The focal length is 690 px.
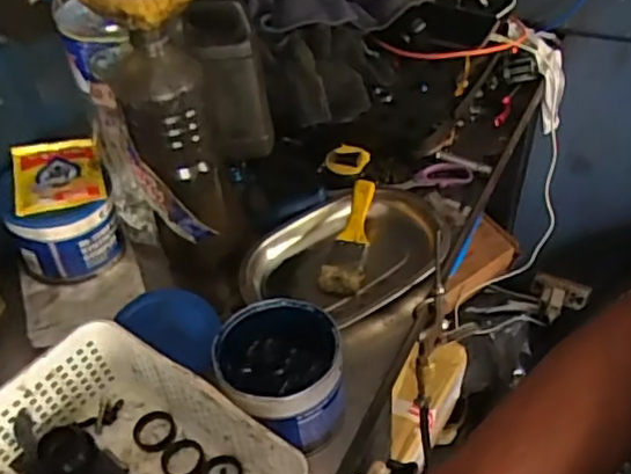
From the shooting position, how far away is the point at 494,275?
1212 millimetres

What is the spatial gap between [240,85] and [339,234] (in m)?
0.21

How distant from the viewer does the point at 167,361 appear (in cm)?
56.3

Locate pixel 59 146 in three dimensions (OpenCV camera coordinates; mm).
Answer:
(-255, -91, 749)

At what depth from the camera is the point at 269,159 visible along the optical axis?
34.36 inches

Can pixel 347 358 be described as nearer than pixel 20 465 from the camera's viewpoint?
No

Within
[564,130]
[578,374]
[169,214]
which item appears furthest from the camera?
[564,130]

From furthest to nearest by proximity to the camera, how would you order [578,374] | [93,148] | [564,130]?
[564,130], [93,148], [578,374]

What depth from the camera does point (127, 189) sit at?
2.607 ft

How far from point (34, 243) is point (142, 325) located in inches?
5.31

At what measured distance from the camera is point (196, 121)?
2.103ft

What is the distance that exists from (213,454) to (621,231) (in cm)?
86.7

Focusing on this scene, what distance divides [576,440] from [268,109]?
21.95 inches

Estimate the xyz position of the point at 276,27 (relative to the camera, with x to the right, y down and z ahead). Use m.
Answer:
(-0.043, -0.254, 0.859)

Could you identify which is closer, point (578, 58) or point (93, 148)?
point (93, 148)

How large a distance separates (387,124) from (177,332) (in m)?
0.35

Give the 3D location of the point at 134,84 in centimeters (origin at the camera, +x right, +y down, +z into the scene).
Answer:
(-15.6, -13.5, 64.5)

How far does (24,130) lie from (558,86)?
67.4 cm

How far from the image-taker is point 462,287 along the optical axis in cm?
120.6

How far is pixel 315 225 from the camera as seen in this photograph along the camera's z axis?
0.77 metres

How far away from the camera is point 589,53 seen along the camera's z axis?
1.01 metres

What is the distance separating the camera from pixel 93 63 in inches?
24.93

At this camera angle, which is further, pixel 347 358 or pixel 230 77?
pixel 230 77
